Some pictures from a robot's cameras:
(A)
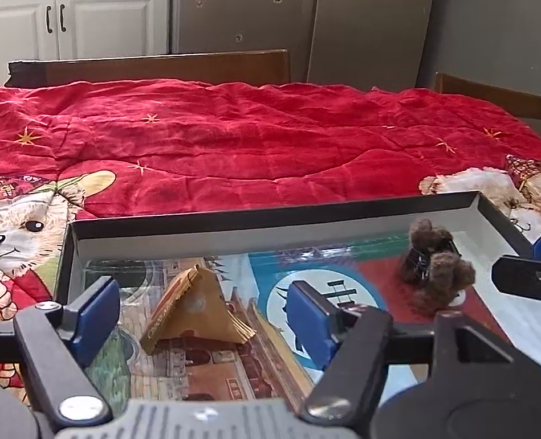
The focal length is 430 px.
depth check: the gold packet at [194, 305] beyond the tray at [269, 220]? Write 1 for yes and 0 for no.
0
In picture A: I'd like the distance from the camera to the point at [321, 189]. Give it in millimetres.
Approximately 373 mm
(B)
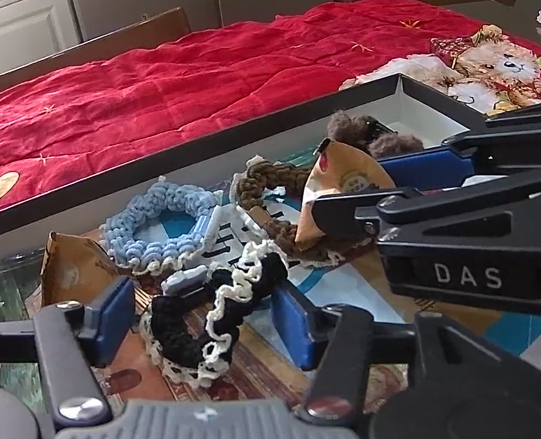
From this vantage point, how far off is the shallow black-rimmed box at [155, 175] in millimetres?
Approximately 242 mm
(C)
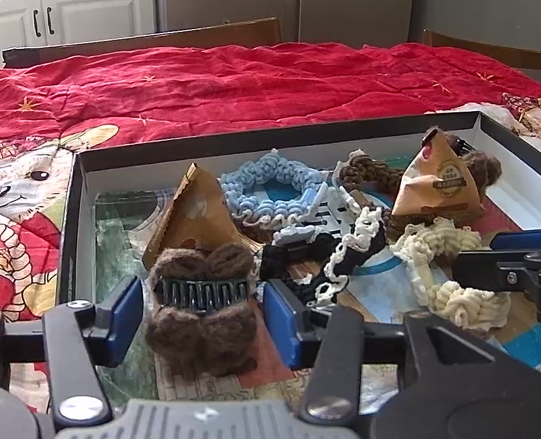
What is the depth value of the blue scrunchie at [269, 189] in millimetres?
Approximately 264 mm
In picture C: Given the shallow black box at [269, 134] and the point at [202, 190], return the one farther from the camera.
The shallow black box at [269, 134]
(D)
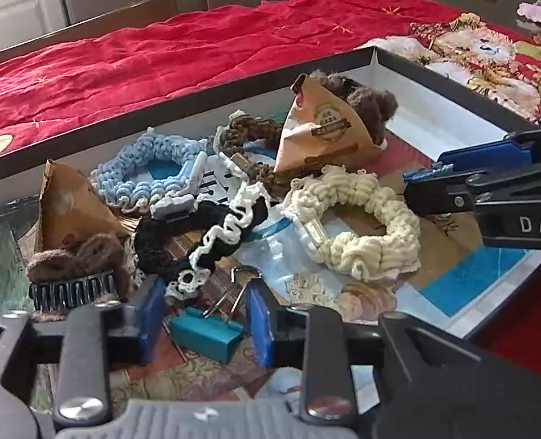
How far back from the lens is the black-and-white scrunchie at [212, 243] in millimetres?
Approximately 168 mm
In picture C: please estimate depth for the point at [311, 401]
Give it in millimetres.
Approximately 68 mm
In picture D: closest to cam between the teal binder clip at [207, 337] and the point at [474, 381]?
The point at [474, 381]
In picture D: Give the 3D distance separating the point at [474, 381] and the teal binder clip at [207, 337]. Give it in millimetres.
Approximately 109 mm
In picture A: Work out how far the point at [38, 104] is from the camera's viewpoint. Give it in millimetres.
Approximately 426 mm
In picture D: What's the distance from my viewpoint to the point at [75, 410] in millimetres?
Approximately 60 mm
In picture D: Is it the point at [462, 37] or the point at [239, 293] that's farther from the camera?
The point at [462, 37]
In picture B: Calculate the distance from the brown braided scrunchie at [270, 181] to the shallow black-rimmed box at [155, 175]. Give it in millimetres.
Approximately 68 mm
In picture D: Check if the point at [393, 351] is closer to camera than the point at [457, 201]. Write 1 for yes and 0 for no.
1
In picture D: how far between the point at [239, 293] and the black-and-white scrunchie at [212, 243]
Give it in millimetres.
Approximately 30 mm
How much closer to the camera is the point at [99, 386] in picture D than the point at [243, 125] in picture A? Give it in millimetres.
364 mm
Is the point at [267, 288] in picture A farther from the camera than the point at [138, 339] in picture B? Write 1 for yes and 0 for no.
1
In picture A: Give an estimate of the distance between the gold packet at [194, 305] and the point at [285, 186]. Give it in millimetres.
Approximately 188 mm
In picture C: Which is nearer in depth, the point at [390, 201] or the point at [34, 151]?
The point at [390, 201]
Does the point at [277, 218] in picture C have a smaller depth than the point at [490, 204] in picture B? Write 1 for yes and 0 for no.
0
